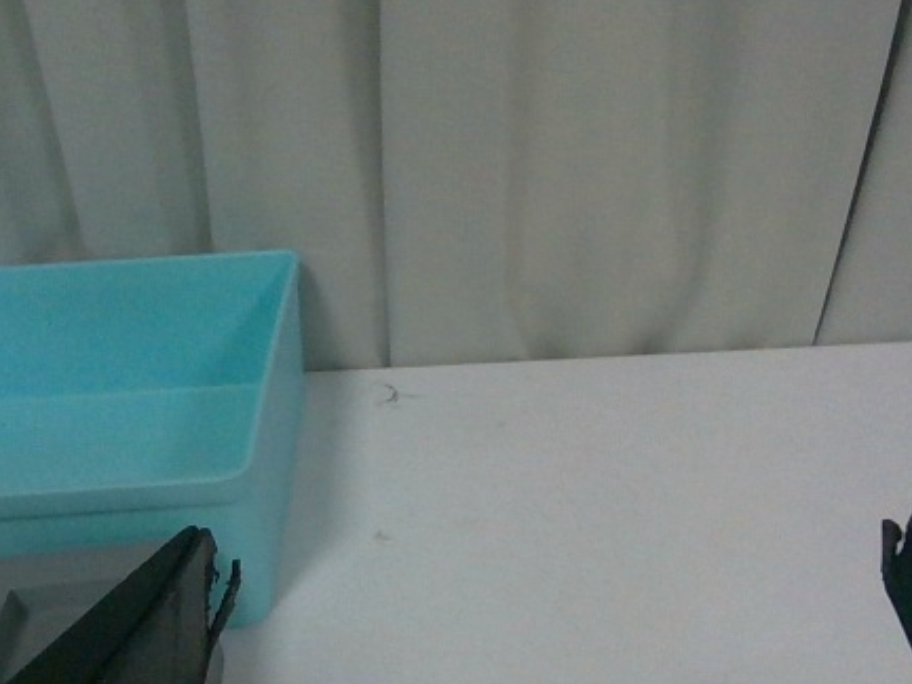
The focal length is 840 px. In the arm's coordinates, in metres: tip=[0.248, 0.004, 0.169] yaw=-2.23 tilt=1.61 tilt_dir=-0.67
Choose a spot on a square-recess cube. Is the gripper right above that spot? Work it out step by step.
Square-recess cube: at (41, 621)
Spot straight below the gripper: below the image
Error right in the image ≈ -0.183 m
Error up in the image ≈ 0.172 m
Image right, in the arm's axes = (cos(yaw), sin(yaw)) = (cos(-2.23), sin(-2.23)) = (-0.612, -0.790)
Image up, in the arm's axes = (-sin(yaw), cos(yaw)) = (0.790, -0.612)
Move = error right × image right + error up × image up = -0.183 × (-0.612, -0.790) + 0.172 × (0.790, -0.612) = (0.248, 0.039) m
Target = tip + move = (0.248, 0.004) + (0.248, 0.039) = (0.496, 0.043) m
Length of the move = √(0.248² + 0.039²) = 0.251 m
Lined up (within 0.02 m)? 0.251 ≥ 0.02, so no
